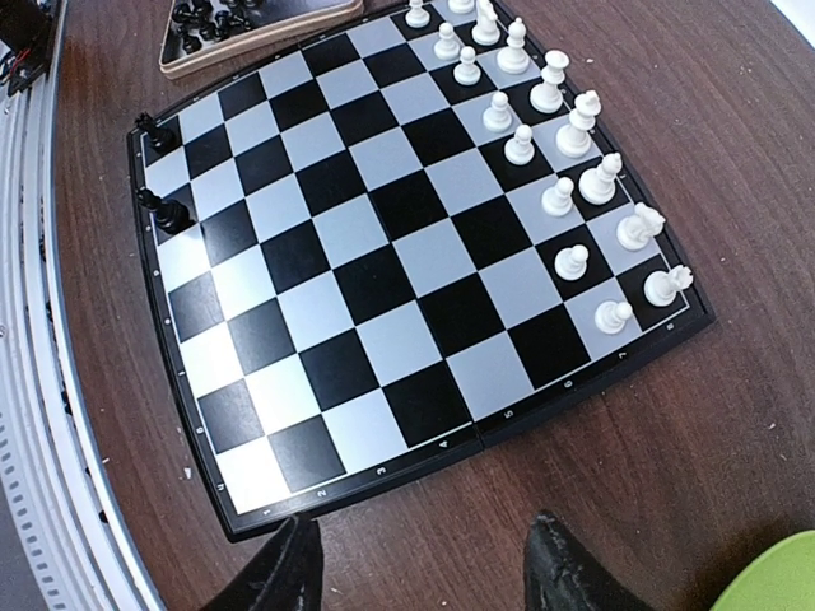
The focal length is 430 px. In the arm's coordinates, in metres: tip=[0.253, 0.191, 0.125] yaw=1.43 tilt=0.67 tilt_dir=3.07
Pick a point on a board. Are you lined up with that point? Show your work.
Board: at (369, 321)
Spot straight below the gripper: (431, 475)
Gap right in the picture ~ -0.028 m
Gap up in the picture ~ 0.073 m
Picture right, in the arm's axes = (cos(yaw), sin(yaw)) = (cos(1.43), sin(1.43)) = (0.140, 0.990)
Picture up, in the arm's axes = (-sin(yaw), cos(yaw)) = (-0.990, 0.140)
Move = gap right * picture right + gap up * picture up = -0.028 * (0.140, 0.990) + 0.073 * (-0.990, 0.140) = (-0.076, -0.018) m
Goal = tip + move = (0.253, 0.191) + (-0.076, -0.018) = (0.177, 0.173) m
Distance to move = sqrt((-0.076)**2 + (-0.018)**2) = 0.078 m
Lined up (within 0.02 m)? 0.078 >= 0.02, so no
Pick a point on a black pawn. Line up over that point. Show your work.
Black pawn: at (162, 139)
Spot straight below the gripper: (431, 475)
Gap right in the picture ~ -0.171 m
Gap up in the picture ~ 0.195 m
Picture right, in the arm's axes = (cos(yaw), sin(yaw)) = (cos(1.43), sin(1.43)) = (0.140, 0.990)
Picture up, in the arm's axes = (-sin(yaw), cos(yaw)) = (-0.990, 0.140)
Move = gap right * picture right + gap up * picture up = -0.171 * (0.140, 0.990) + 0.195 * (-0.990, 0.140) = (-0.217, -0.142) m
Goal = tip + move = (0.253, 0.191) + (-0.217, -0.142) = (0.036, 0.049) m
Distance to move = sqrt((-0.217)**2 + (-0.142)**2) = 0.259 m
Lined up already (within 0.02 m)? 0.259 >= 0.02, so no
